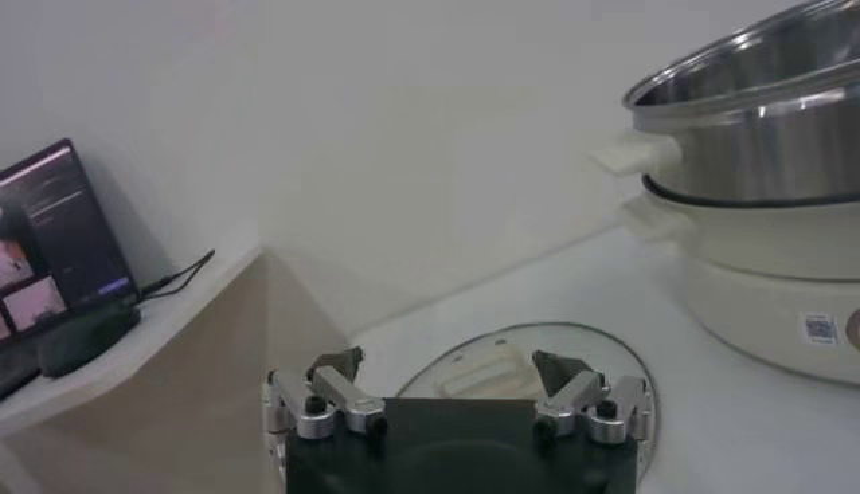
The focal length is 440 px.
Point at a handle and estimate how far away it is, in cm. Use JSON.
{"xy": [640, 152], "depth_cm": 31.8}
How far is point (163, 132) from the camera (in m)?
0.63
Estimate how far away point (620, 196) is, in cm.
64.8
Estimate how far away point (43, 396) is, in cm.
39.3
